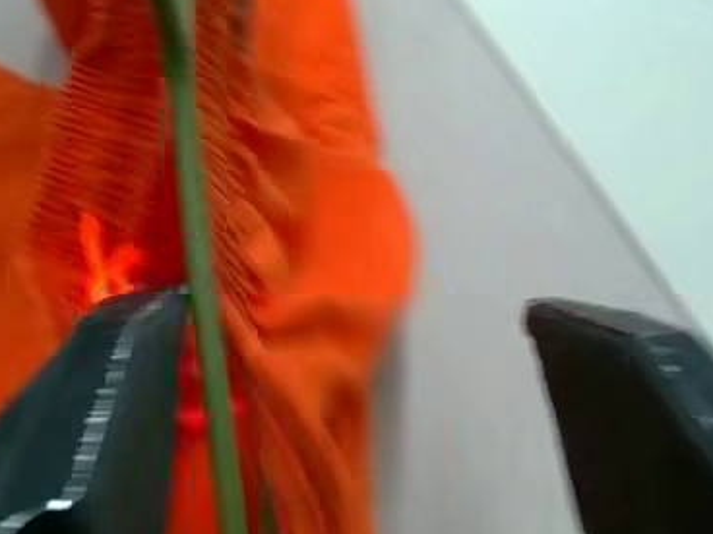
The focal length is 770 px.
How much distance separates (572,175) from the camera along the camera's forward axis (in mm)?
372

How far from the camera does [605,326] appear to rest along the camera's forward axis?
86 mm

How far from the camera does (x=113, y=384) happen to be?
0.229 feet

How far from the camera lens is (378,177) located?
26.3 centimetres

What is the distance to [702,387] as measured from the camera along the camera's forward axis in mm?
73

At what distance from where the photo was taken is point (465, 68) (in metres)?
0.389

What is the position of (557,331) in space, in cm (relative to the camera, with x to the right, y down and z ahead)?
(2.5, 0.8, 9.9)

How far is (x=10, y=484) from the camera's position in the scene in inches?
2.37

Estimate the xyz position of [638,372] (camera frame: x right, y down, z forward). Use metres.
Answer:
(0.027, 0.010, 0.076)

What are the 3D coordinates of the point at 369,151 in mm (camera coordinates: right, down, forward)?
(4, -39, 262)

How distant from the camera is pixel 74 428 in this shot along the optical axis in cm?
6.5

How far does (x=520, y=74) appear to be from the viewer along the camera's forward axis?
15.63 inches
